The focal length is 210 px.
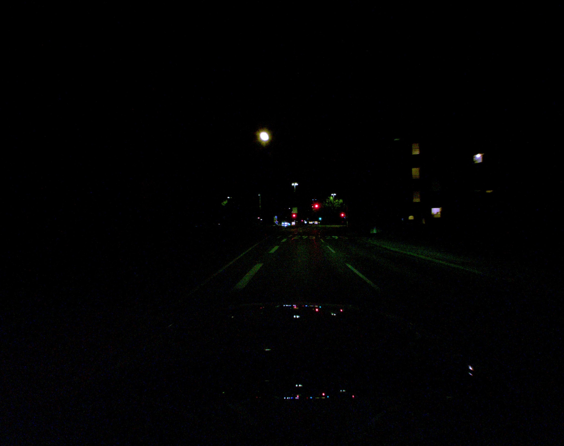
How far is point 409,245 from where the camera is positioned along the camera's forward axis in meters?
11.9

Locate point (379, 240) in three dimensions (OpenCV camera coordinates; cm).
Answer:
(681, 137, 1534)

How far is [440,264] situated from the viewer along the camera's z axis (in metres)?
7.43

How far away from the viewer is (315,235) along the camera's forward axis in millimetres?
25401

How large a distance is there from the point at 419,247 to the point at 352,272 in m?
6.90

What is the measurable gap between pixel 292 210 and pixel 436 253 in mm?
55423

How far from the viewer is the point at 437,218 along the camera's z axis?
79.8ft

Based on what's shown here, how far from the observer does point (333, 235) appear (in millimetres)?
24419

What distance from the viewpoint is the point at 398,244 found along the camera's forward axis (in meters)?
12.9

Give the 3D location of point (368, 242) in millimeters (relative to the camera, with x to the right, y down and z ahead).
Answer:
(5949, 1507, 15183)

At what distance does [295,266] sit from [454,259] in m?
5.73

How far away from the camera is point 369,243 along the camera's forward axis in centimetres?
1464

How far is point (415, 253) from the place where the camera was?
30.0ft

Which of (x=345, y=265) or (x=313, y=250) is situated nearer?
(x=345, y=265)

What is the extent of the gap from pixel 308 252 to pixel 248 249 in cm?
335

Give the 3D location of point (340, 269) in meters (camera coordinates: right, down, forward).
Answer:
(1.75, 1.52, 6.80)

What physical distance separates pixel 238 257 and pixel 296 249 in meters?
3.95

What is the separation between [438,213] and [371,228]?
7.78 m

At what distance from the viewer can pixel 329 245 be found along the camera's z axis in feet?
46.3
